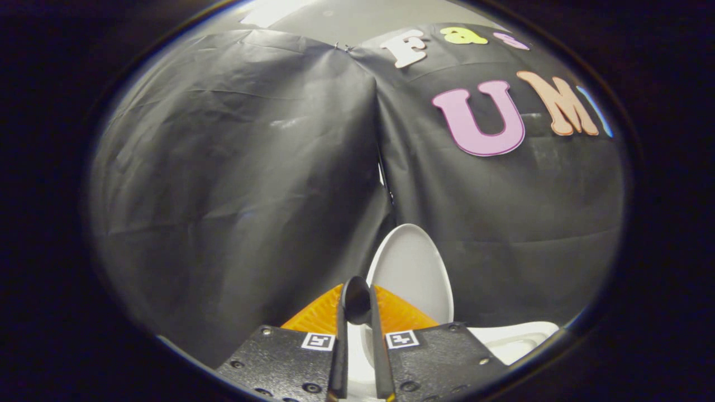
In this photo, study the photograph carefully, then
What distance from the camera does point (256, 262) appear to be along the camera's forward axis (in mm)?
289

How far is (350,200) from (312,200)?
0.347 ft

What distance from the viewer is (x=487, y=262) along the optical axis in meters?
0.414

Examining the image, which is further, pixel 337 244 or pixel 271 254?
pixel 337 244

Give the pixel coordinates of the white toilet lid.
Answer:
[416, 268]

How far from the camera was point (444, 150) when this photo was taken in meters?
0.519

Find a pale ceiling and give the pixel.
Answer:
(346, 17)

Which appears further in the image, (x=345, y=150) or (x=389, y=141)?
(x=389, y=141)

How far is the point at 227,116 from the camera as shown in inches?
12.59

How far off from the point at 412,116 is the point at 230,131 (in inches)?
24.22

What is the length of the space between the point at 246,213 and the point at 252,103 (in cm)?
38.4

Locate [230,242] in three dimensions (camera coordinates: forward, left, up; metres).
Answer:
(0.280, 0.264, -0.085)

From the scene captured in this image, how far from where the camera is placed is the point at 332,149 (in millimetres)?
456

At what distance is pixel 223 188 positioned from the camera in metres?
0.304

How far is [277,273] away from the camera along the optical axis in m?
0.305

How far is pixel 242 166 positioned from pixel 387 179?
16.96 inches

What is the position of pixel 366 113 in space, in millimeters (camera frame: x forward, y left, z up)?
(562, -13, 373)

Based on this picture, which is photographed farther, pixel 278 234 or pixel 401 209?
pixel 401 209

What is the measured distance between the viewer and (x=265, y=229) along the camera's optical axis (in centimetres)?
32.0
